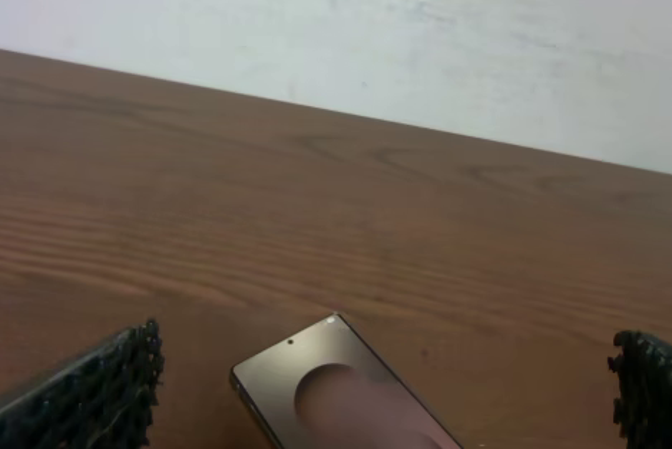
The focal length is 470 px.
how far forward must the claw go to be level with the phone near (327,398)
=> It's 10.8cm.
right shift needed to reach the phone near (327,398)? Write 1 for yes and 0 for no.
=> 0
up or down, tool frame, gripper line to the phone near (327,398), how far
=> Looks like 14.2cm down.
